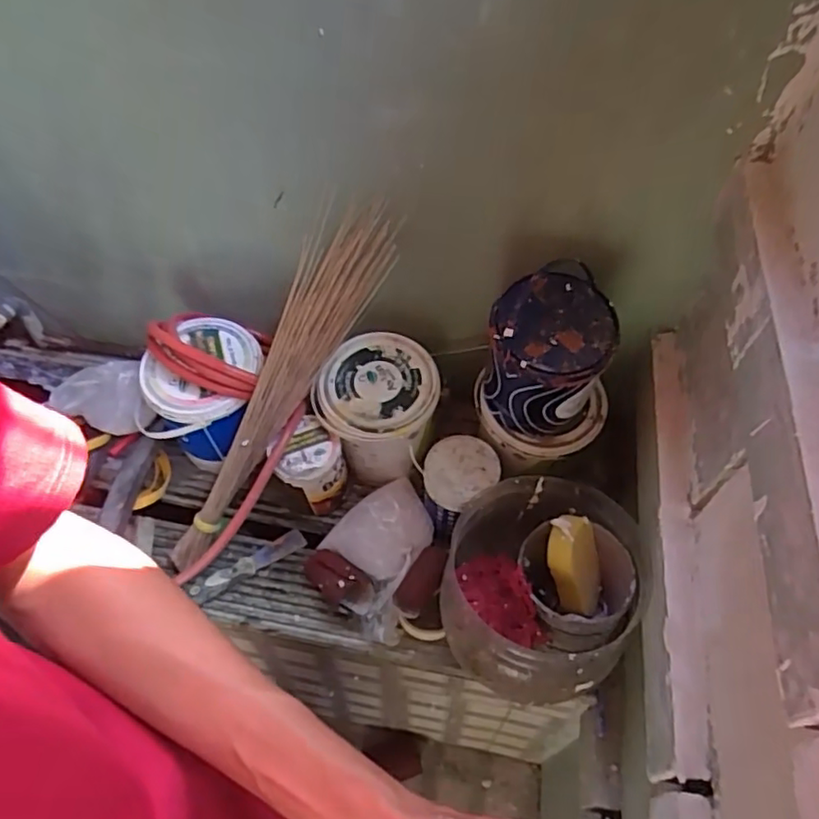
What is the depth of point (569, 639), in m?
0.736
